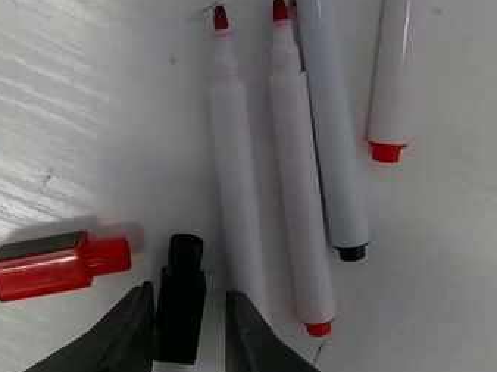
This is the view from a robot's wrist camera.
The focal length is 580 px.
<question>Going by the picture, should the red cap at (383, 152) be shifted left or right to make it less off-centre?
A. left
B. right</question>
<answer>A.</answer>
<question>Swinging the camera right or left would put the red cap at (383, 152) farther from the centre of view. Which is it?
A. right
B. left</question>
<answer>B.</answer>
